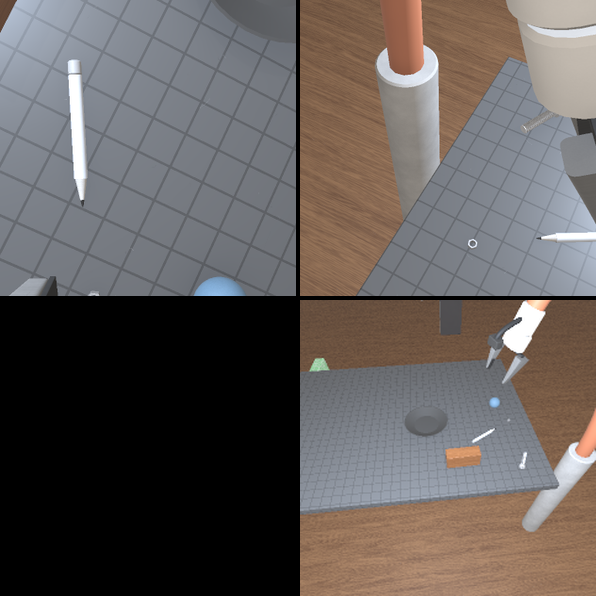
For this image, determine the depth of the surface at 35,151. Answer: 31.7 centimeters
How far back from the lens is the surface at 205,234? Answer: 32.6 centimeters
Please report the distance between the lens and the pen seen at 77,126. Answer: 30.9 centimeters
What depth does the camera see the surface at 20,213 at? Answer: 31.6 centimeters
Estimate the distance from the camera to the surface at 88,2. Answer: 31.9 centimeters
Is distance camera to the surface at 134,244 smaller than 67 centimeters? Answer: yes
Along the viewing direction, how far away is the surface at 138,84? Answer: 32.2 centimeters
Is the surface at 19,239 at less than 40 centimeters from the camera? Answer: yes
